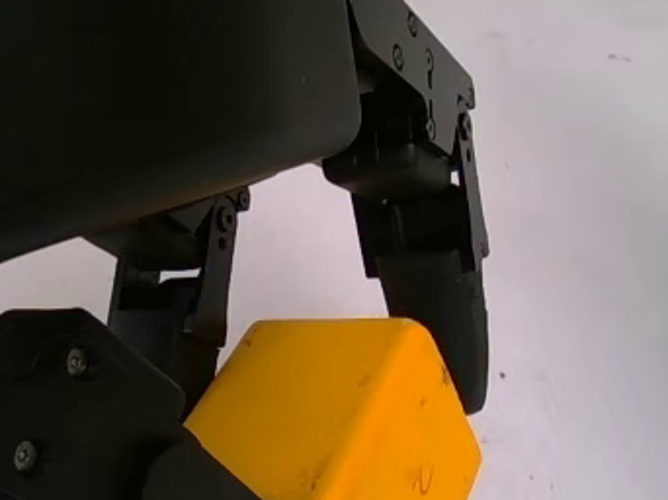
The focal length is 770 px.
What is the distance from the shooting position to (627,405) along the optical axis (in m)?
0.278

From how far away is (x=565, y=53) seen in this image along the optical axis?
0.417 m

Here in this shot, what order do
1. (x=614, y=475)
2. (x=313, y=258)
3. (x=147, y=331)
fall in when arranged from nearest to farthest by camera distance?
(x=147, y=331) < (x=614, y=475) < (x=313, y=258)

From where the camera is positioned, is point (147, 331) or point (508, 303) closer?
point (147, 331)

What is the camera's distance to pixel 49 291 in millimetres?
326

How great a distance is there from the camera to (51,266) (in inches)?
13.22

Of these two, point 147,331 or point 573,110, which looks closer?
point 147,331

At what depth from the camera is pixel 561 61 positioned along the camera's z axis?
1.353 ft

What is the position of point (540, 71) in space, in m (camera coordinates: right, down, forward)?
(0.106, -0.091, 0.408)

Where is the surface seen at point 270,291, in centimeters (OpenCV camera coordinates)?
(-2.7, 1.8, 32.3)

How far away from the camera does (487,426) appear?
27.5 cm

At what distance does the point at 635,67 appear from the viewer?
405mm

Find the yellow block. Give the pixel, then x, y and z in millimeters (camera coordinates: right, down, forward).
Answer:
(344,459), at (2, 33, 118)

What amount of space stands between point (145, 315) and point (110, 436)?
0.196ft

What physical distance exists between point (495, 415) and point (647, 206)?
0.418 ft

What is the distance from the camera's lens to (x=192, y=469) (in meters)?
0.092

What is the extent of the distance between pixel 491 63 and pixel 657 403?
0.683 feet

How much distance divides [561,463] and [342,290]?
11.0cm
